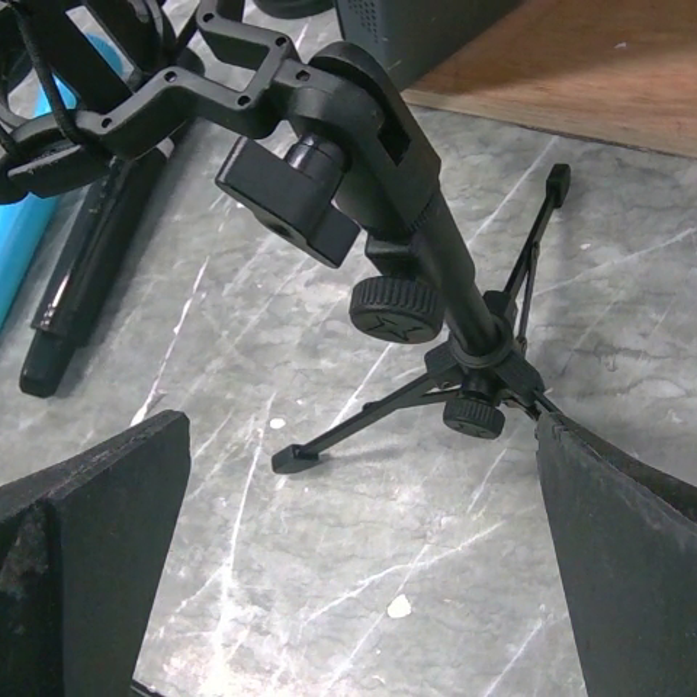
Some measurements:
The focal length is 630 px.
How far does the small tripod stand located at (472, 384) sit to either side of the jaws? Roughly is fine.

4 cm right

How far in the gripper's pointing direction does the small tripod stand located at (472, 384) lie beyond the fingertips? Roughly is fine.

5 cm

